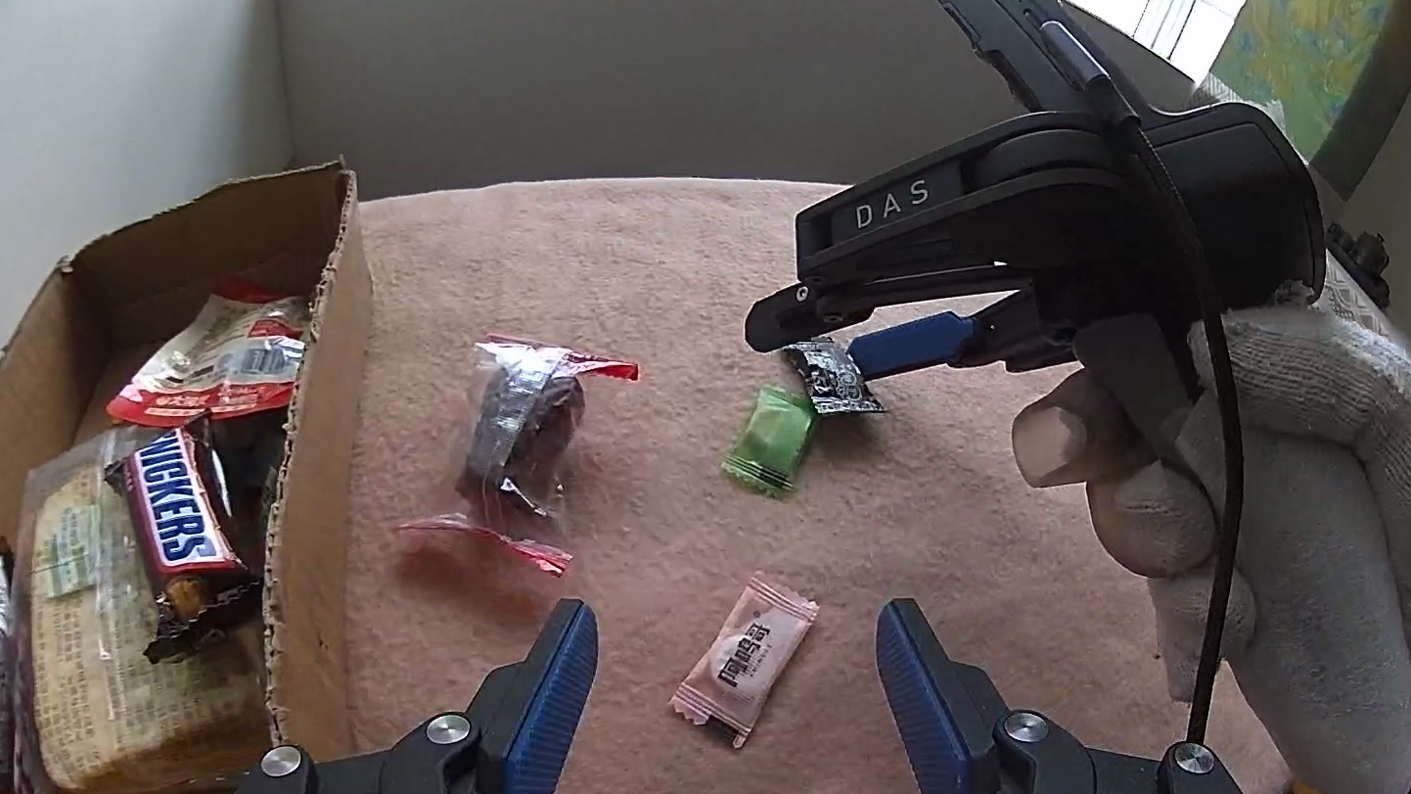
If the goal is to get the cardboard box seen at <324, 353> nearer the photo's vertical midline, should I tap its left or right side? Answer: left
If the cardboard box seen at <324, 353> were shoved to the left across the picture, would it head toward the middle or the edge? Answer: the edge
